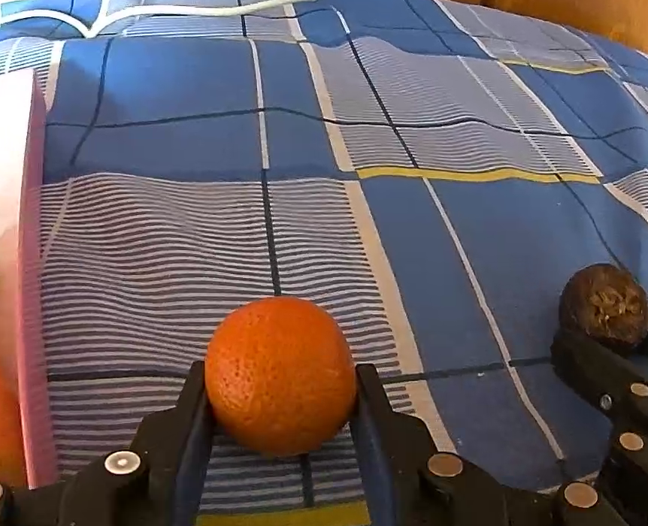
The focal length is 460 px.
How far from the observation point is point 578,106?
319mm

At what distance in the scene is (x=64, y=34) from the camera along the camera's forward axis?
1.021 feet

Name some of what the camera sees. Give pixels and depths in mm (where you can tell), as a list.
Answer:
- dark brown wrinkled fruit (606, 306): 148 mm
- blue checked bedspread (435, 122): 264 mm
- pink-edged white tray (30, 256)

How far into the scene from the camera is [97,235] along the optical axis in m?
0.17

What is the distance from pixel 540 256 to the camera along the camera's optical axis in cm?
19.7

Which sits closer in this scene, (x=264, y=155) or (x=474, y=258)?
(x=474, y=258)

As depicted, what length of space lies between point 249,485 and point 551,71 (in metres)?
0.40

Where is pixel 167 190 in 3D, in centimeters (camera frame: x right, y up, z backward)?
(-7.0, 3.2, -19.6)

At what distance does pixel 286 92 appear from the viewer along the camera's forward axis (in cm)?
26.1

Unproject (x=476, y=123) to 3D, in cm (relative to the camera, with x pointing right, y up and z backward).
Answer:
(9.7, 8.6, -26.9)

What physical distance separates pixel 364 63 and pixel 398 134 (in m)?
0.08

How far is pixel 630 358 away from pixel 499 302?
0.06 metres

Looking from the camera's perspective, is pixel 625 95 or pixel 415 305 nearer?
pixel 415 305

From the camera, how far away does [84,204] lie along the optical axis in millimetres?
183

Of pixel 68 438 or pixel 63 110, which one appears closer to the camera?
pixel 68 438

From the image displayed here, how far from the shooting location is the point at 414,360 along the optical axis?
0.503ft

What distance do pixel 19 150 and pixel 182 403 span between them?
185 millimetres

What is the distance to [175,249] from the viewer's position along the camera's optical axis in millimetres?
174
